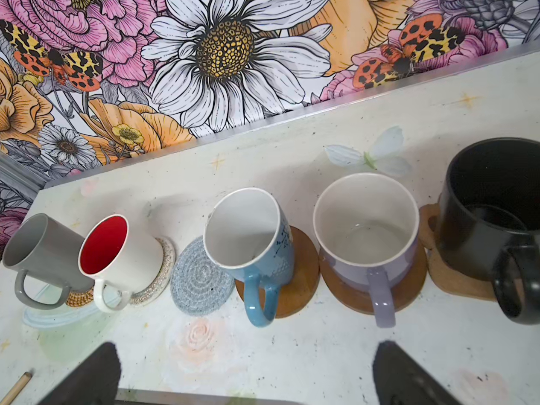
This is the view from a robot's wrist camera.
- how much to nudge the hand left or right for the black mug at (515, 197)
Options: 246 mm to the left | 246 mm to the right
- 246 mm to the right
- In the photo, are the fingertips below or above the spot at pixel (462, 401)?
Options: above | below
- above
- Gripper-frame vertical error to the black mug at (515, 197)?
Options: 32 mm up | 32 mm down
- 32 mm down
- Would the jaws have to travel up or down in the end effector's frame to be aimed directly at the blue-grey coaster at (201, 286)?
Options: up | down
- down
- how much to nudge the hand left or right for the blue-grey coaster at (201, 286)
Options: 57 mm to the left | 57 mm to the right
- 57 mm to the left
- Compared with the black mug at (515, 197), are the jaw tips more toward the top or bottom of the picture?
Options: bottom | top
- bottom
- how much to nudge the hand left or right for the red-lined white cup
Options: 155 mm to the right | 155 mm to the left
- 155 mm to the left
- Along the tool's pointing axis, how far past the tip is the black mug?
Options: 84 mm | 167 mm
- 167 mm
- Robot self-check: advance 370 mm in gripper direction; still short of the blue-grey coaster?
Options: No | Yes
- No
